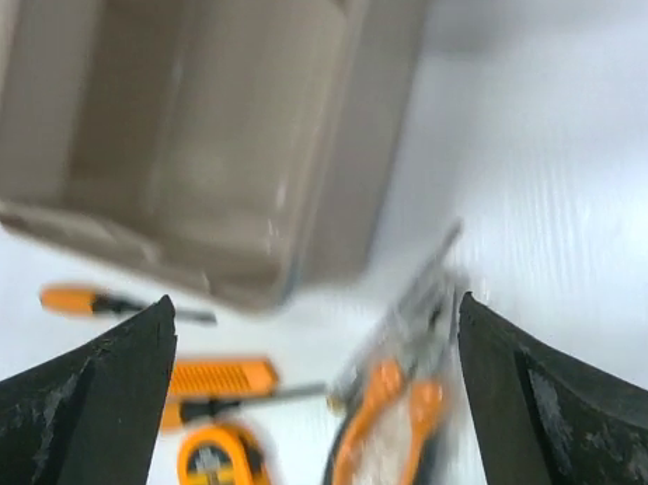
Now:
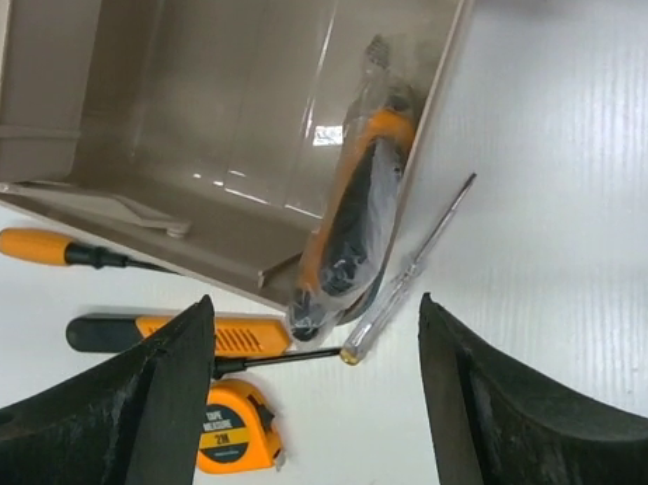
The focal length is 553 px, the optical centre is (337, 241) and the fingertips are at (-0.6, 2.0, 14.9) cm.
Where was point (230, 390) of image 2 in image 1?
[223, 429]
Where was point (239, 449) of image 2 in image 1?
out of view
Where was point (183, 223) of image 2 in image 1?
[156, 245]
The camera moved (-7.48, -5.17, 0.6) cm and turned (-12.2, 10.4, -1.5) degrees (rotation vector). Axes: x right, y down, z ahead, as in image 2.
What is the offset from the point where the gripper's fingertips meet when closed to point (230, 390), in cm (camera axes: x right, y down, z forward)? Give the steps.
In image 1: (223, 429)
Lens distortion: small
With the camera's turn undone = (223, 429) rotated by (12.2, -10.4, 1.5) degrees = (118, 307)
Disparity in x = 118 - 230 = -112 px
Pixels from centre = 118 - 337 = -219 px
Depth = (focal length * move right - pixels from centre * move ahead) / disparity = (553 * (-7.48) - (-219) * 0.6) / (-112) = (-4136.44 - (-131.4)) / (-112) = -4005.04 / (-112) = 35.8 cm
Right of the camera = (x - centre x) * depth / focal length = (230 - 337) * 35.8 / 553 = -6.9 cm
Down from the camera = (y - centre y) * depth / focal length = (390 - 241) * 35.8 / 553 = 9.6 cm
From the fingertips = (right, down, depth) - fingertips = (-6.9, 9.6, 35.8) - (-0.6, 2.0, 14.9) = (-6.3, 7.6, 20.9) cm
Between the fingers? no
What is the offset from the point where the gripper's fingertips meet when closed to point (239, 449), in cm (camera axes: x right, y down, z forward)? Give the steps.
In image 1: out of view, so can't triangulate
Estimated depth: about 34.8 cm
Right of the camera: about -6.3 cm
Down from the camera: about 13.2 cm
From the fingertips = (right, down, depth) - fingertips = (-6.3, 13.2, 34.8) - (-0.6, 2.0, 14.9) = (-5.7, 11.2, 19.9) cm
Between the fingers? no
